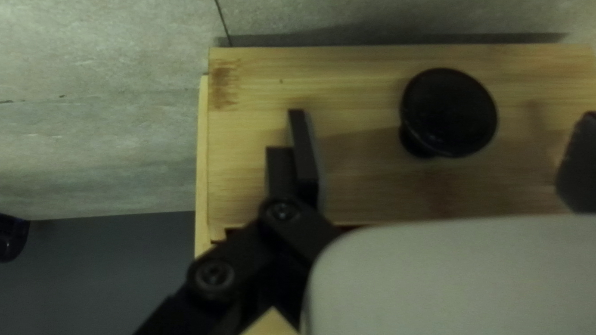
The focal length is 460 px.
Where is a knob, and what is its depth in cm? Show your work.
Location: (449, 107)
Edge pixels: (399, 113), (497, 113)
Apparent span = 497 - 399 = 98 px
Physical span ≈ 3.4 cm
Distance = focal length × physical span / apparent span = 460 × 3.4 / 98 = 16.0 cm
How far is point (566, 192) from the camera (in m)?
0.148
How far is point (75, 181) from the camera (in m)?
0.390
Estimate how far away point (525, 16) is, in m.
0.182
